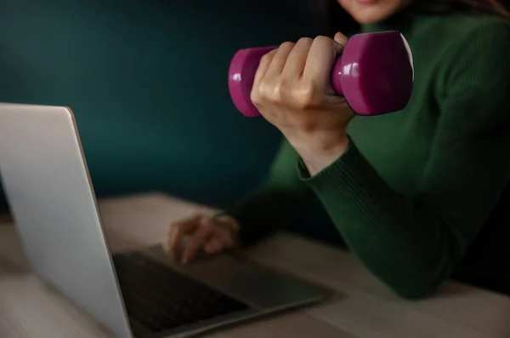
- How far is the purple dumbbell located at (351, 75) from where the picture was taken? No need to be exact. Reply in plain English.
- Depth: 838mm.
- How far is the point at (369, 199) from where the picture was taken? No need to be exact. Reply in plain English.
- Depth: 1007mm.
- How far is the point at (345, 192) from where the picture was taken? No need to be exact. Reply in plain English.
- Depth: 1002mm.
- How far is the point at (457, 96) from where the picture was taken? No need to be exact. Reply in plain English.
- Depth: 1101mm.
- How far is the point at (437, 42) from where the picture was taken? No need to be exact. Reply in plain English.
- Depth: 1165mm.
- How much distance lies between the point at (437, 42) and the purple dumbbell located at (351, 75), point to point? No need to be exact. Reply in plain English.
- Around 370mm.
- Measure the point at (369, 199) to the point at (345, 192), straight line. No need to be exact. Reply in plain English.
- Straight line: 30mm.
